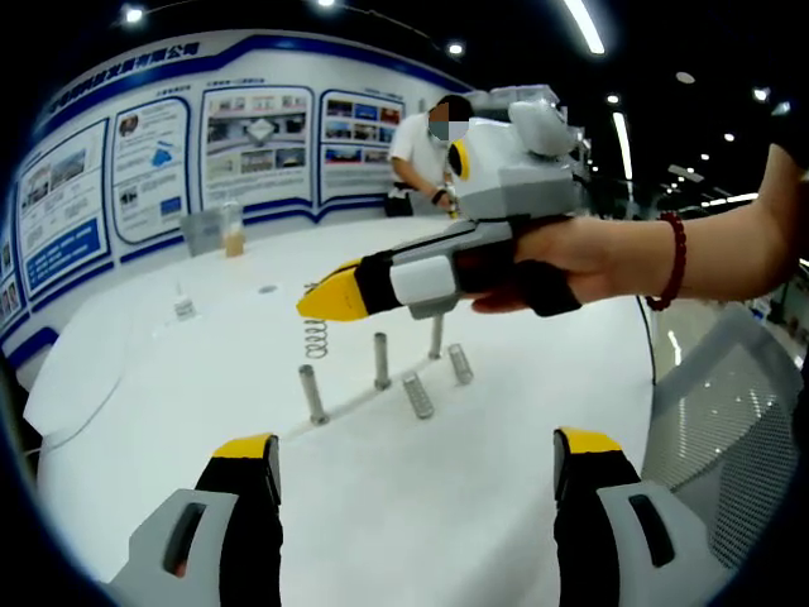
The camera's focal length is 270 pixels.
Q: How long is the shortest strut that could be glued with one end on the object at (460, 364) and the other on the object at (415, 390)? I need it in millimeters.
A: 39 mm.
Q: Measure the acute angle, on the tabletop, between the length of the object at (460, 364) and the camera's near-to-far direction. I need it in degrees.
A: 10 deg.
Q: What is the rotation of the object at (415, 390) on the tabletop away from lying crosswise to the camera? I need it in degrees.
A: 73 deg.
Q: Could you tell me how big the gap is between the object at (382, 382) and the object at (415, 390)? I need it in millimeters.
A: 12 mm.
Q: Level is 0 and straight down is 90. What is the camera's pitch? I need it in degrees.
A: 26 deg.
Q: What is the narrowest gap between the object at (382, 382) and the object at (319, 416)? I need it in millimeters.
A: 57 mm.
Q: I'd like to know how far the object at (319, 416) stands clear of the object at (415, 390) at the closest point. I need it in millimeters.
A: 76 mm.
